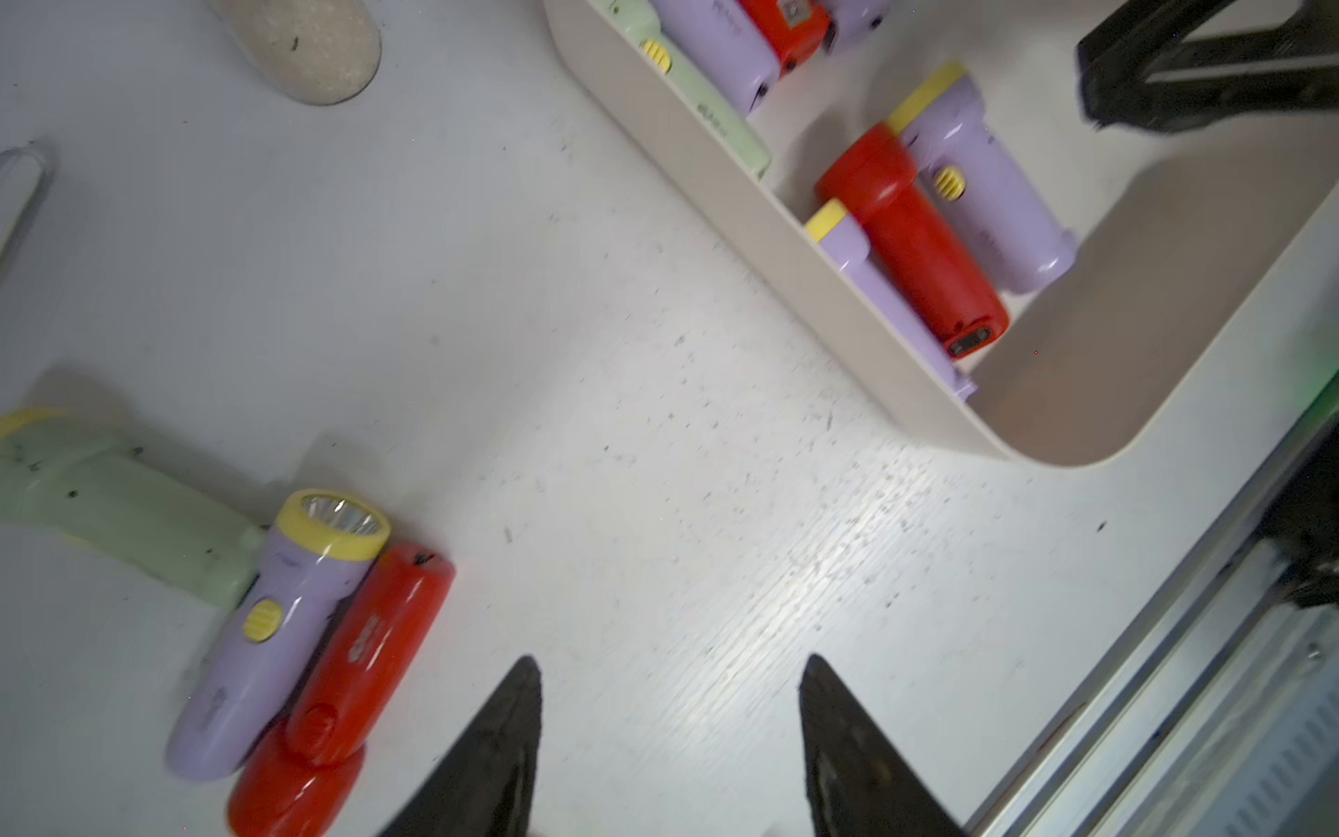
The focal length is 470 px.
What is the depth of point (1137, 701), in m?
0.274
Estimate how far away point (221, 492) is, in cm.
24.3
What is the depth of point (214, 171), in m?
0.252
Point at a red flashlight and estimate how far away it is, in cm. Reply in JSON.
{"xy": [936, 277], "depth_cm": 24.3}
